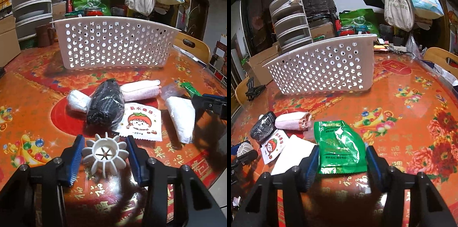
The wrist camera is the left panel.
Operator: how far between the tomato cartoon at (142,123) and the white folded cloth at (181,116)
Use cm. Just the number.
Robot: 5.8
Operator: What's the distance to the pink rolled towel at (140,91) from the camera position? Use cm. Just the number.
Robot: 17.7
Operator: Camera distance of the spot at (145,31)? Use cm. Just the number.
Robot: 19.3
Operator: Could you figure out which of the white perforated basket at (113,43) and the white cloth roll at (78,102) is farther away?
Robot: white perforated basket
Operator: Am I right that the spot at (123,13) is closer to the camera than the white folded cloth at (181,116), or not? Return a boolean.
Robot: false
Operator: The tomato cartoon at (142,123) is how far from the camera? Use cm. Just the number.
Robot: 15.4
